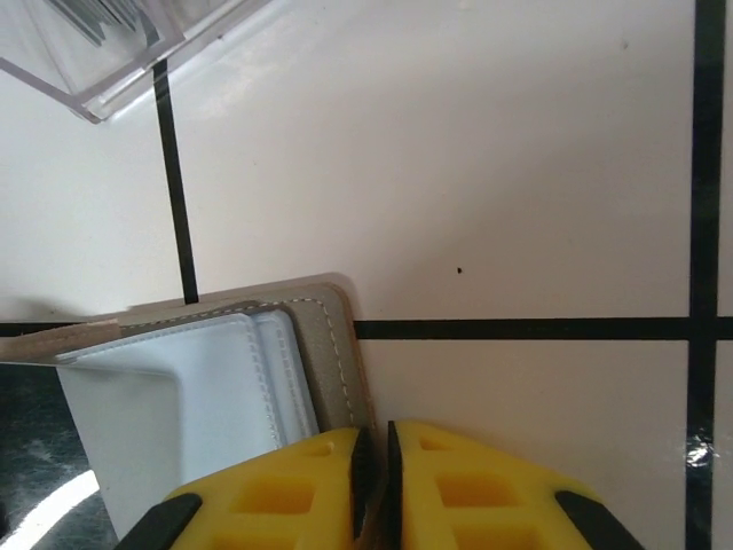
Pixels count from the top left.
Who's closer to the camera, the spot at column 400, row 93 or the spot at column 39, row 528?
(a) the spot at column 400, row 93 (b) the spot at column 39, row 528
a

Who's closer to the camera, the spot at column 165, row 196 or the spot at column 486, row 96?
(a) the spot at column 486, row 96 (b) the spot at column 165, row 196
a

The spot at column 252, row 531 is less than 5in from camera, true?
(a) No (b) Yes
b

